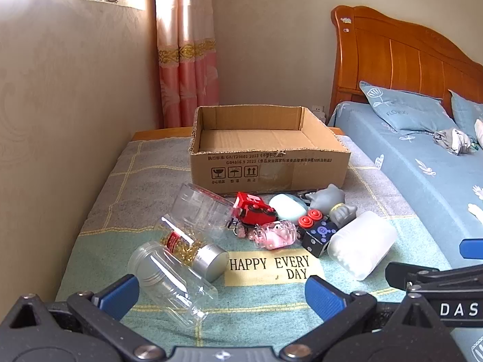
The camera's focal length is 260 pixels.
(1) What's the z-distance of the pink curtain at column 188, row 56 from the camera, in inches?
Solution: Roughly 27.6 in.
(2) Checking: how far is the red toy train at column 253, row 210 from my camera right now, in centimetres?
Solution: Depth: 31.8 cm.
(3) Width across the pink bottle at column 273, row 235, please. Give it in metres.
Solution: Probably around 0.033 m.
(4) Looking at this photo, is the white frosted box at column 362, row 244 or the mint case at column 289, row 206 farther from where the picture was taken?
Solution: The mint case, by depth.
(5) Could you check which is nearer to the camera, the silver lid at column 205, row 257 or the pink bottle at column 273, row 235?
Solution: the silver lid
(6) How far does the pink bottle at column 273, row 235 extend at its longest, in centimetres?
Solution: Best guess, 5.4 cm.
